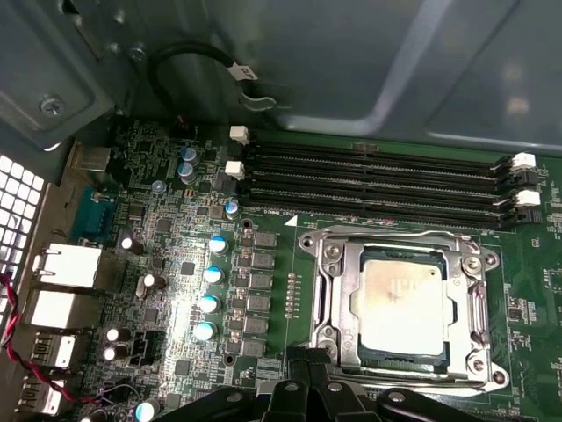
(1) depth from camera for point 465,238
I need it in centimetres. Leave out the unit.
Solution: 17.5
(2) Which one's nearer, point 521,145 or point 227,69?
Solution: point 227,69
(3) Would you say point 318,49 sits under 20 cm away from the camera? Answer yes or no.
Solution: Yes.
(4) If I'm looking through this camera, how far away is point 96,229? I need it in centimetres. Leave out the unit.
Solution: 17.2
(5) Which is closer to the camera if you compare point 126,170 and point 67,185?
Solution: point 67,185
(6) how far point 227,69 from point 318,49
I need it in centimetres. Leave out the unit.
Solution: 4.1
